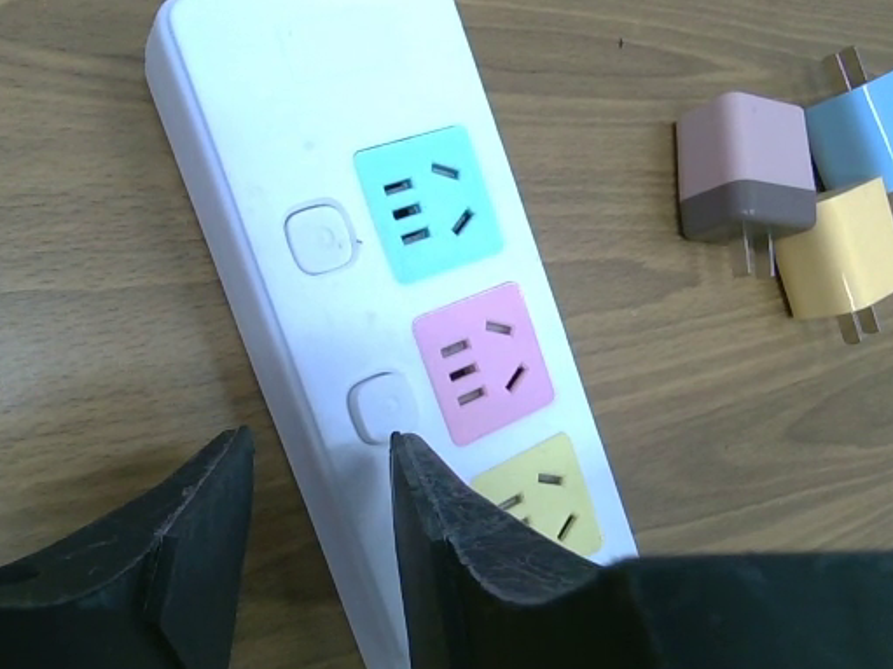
1. Is the blue plug at pixel (853,124) positioned less than 50 centimeters from the arm's fingertips?
yes
2. How far is the white power strip at pixel (325,110) from my fingertips (cm)? Number only.
8
